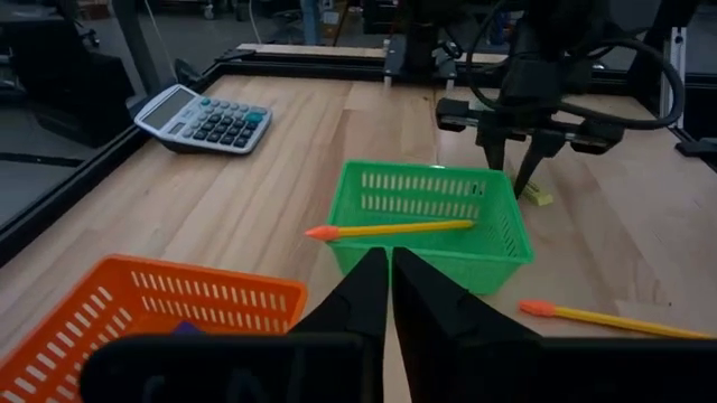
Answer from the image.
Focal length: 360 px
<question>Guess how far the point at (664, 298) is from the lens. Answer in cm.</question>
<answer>roughly 29.6 cm</answer>
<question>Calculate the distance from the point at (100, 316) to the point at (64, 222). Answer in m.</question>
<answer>roughly 0.177 m</answer>
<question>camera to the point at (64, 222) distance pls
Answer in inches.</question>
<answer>roughly 14.3 in</answer>
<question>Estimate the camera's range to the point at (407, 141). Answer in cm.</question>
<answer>roughly 48.8 cm</answer>
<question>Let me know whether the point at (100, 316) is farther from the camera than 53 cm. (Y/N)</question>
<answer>N</answer>
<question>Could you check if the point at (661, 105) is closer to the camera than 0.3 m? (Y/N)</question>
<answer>N</answer>
